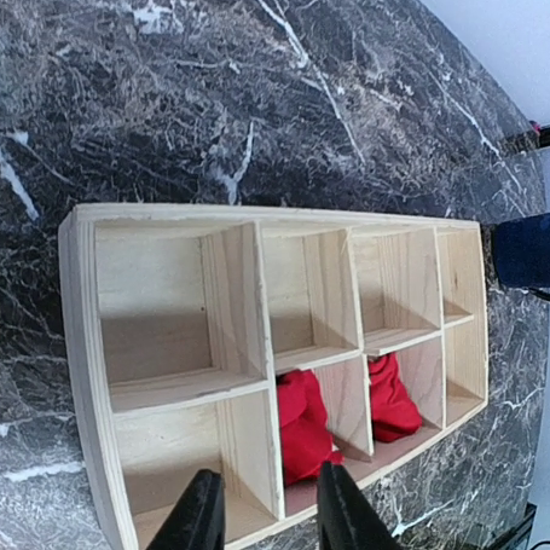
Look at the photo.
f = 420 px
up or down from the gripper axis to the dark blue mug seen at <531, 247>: down
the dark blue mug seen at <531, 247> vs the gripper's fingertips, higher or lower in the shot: higher
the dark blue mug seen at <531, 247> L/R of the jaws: right
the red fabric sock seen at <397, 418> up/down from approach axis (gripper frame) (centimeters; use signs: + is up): -11.9
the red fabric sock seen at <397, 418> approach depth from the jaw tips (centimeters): 13.4
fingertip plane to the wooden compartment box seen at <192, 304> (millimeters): 130
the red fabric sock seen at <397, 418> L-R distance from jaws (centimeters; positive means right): 9.0
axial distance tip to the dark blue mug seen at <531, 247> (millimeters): 312
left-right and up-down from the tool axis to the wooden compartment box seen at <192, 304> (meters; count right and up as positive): (-0.039, -0.024)
